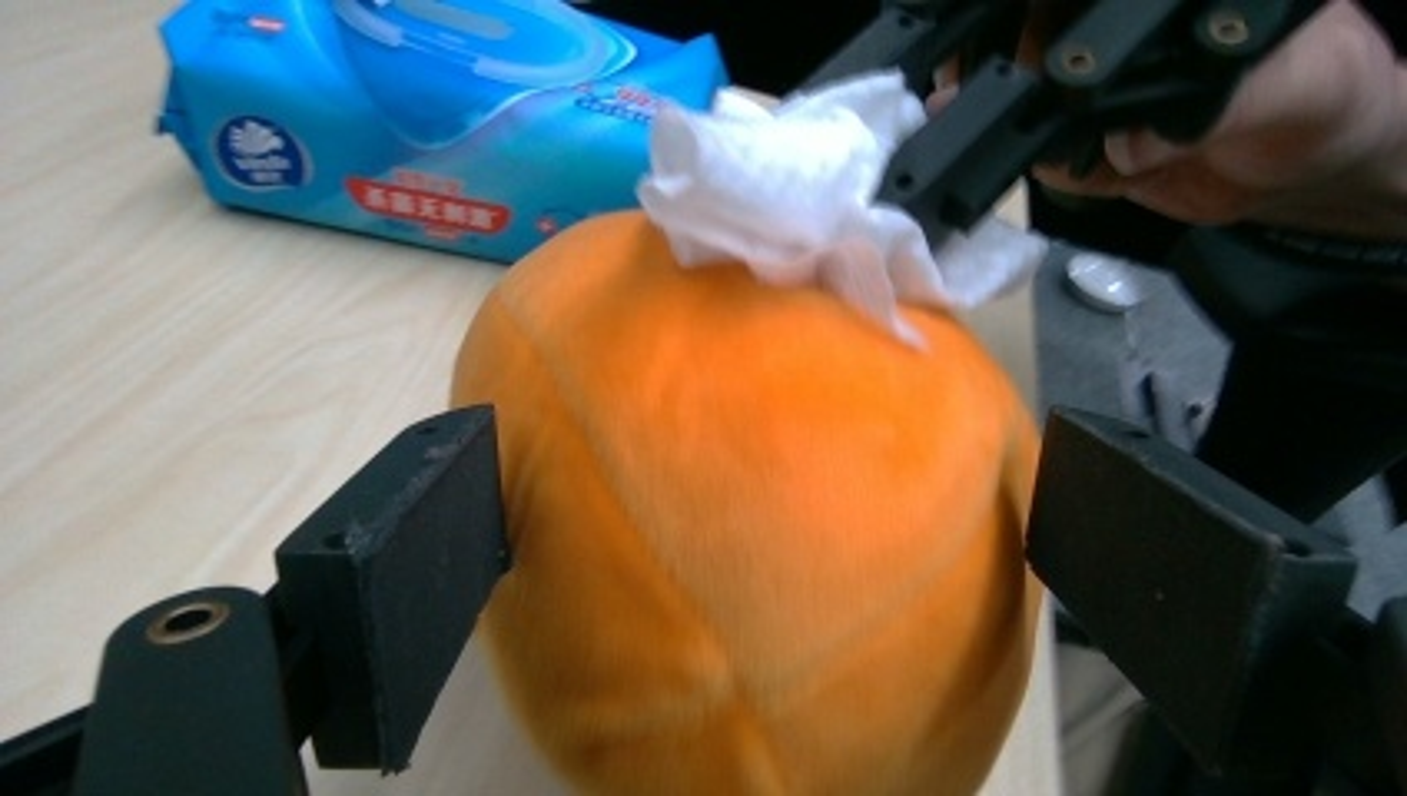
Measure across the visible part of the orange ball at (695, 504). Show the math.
True size ≈ 7.1 cm
Edge pixels: (506, 504), (1030, 504)
Size in the image = 1030 - 506 = 524 px
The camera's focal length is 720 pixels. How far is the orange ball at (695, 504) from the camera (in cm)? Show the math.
Depth = focal length × true size / size in the image = 720 × 7.1 / 524 = 9.8 cm
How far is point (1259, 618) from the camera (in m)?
0.06
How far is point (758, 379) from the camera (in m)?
0.10
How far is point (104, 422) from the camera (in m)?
0.21
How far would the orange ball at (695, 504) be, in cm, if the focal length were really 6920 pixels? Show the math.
Depth = focal length × true size / size in the image = 6920 × 7.1 / 524 = 93.8 cm
